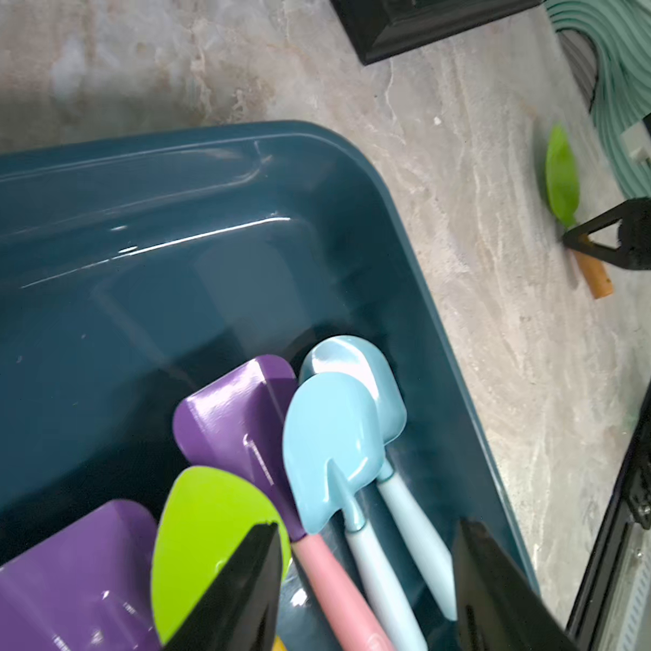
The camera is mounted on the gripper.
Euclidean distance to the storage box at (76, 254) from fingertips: 18.1 cm
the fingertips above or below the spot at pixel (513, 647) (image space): above
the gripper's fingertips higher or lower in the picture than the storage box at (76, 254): lower
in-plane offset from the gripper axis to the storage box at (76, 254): 13.9 cm left; 3.9 cm up
